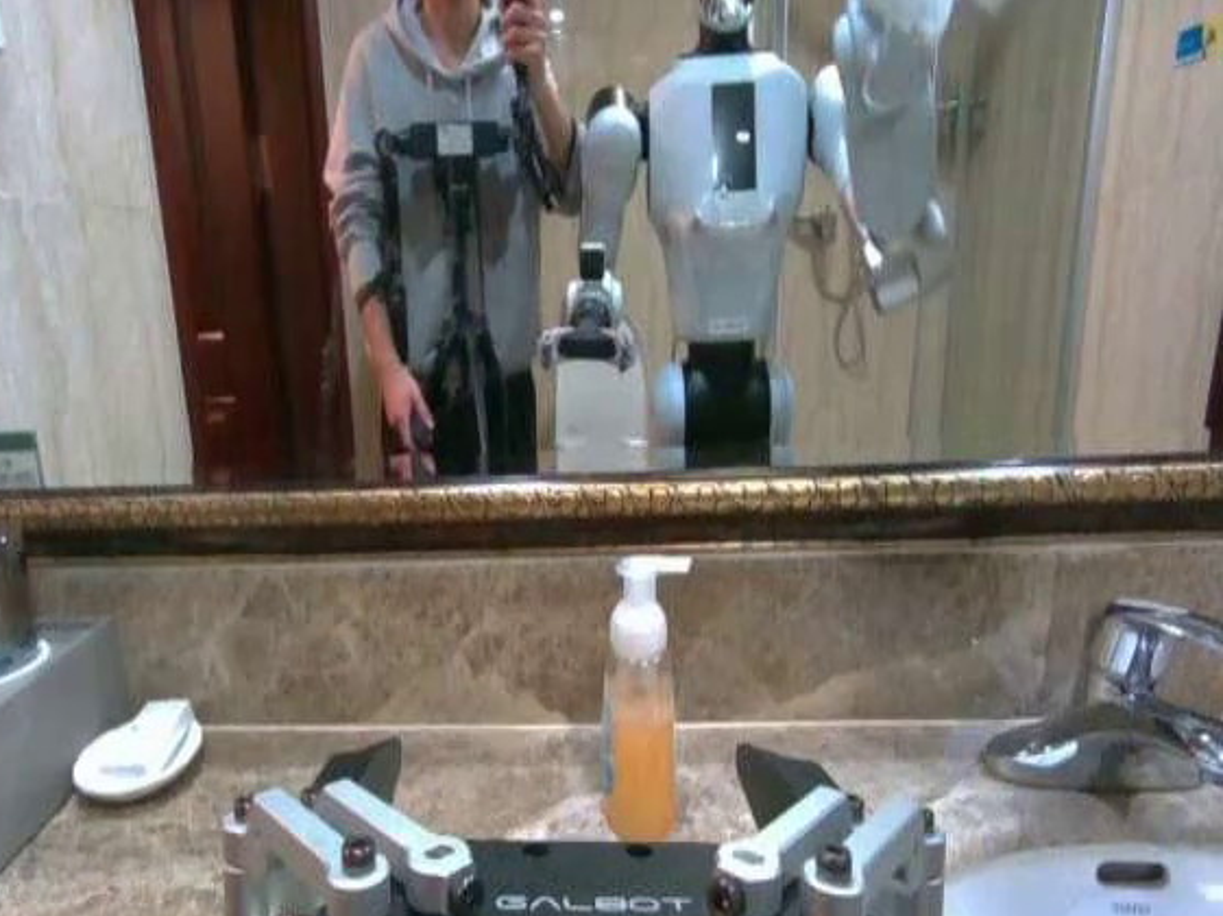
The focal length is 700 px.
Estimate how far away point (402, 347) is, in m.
1.181
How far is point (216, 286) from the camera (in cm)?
150.8
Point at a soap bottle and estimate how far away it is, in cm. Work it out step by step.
Position in the image: (639, 705)
Opposite edges: (605, 695), (673, 699)
Span in the image = √((673 − 605)² + (699 − 695)²) = 68 px
Real span ≈ 4.0 cm
Distance = focal length × real span ÷ span in the image = 700 × 4.0 ÷ 68 = 41.2 cm
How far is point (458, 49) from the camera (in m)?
1.170
